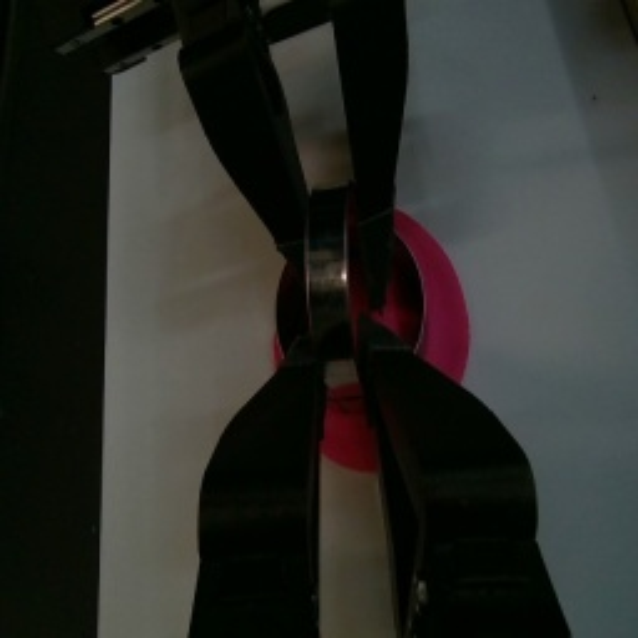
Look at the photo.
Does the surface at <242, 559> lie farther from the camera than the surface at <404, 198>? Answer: No.
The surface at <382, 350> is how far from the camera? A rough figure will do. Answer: Approx. 118 mm.
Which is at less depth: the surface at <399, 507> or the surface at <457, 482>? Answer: The surface at <457, 482>.
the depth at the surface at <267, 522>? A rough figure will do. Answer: Approx. 70 mm.
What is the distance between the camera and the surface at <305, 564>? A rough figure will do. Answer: Approx. 70 mm.
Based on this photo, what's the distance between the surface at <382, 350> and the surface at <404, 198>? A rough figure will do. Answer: Approx. 71 mm.
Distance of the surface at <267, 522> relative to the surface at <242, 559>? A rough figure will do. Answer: Approx. 7 mm.
